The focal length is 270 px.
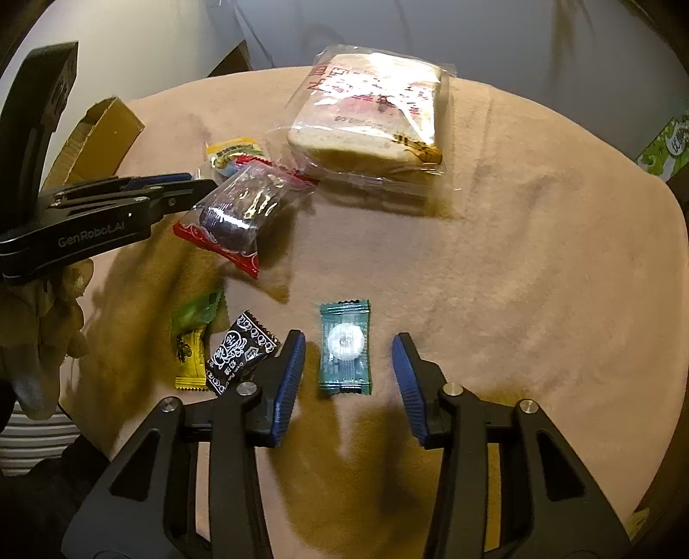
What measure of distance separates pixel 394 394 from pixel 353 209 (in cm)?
9.1

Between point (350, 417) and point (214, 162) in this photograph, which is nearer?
point (350, 417)

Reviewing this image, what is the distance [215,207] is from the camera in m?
0.111

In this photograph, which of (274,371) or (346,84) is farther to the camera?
(346,84)

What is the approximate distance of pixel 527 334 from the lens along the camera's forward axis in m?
0.101

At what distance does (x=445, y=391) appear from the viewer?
0.074m

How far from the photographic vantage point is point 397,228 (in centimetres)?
12.5

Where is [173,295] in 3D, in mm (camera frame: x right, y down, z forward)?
(-110, 14, 143)

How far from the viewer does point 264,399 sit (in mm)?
74

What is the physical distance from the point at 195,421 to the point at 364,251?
100mm

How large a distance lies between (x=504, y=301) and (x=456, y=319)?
0.084ft

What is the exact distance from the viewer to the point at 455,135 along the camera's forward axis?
132 millimetres

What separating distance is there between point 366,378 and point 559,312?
101 millimetres

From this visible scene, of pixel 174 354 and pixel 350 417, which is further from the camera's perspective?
pixel 174 354

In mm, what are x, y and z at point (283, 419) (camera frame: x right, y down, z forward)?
(-20, 46, 74)

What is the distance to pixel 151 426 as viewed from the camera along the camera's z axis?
0.171 feet

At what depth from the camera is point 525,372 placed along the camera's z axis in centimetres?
9.7

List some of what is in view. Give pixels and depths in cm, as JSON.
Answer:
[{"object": "black wrapped candy", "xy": [239, 353], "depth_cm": 12.5}, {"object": "brown cake", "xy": [243, 211], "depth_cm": 11.4}, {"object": "teal wrapped mint", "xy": [346, 346], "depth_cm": 11.7}, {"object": "bread loaf", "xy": [370, 116], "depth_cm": 10.9}]
